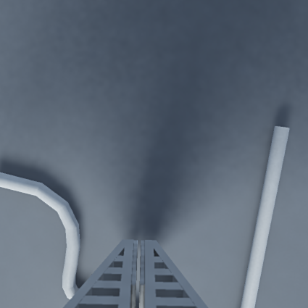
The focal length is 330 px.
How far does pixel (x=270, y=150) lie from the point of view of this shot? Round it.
11 cm.
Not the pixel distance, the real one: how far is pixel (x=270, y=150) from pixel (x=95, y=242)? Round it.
7 cm.
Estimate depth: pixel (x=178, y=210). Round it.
11 cm.
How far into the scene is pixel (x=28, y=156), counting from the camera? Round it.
11 cm.
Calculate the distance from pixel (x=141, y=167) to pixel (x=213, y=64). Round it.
4 cm.
